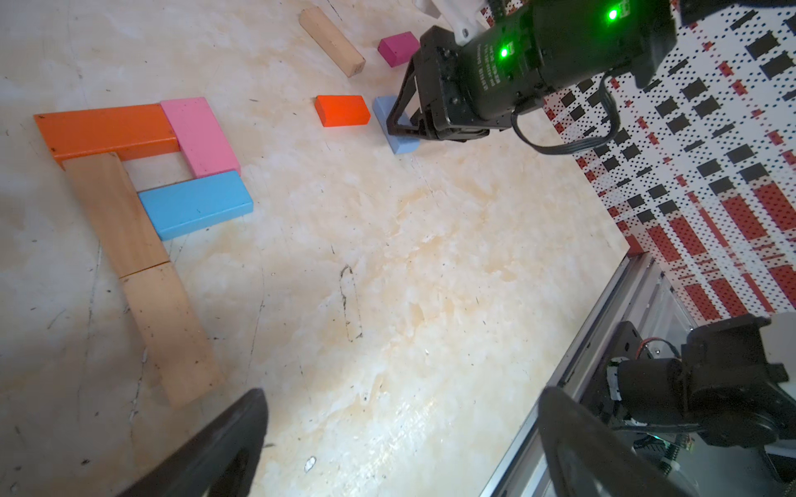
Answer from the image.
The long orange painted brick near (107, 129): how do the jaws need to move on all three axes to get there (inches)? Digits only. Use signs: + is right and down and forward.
(-7.3, -2.7, 4.9)

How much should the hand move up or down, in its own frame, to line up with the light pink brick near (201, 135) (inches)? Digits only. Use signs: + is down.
-2.5

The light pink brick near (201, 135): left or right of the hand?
left

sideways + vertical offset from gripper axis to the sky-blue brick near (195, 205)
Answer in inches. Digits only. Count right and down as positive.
(-5.4, -1.1)

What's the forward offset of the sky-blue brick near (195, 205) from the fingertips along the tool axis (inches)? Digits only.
4.5

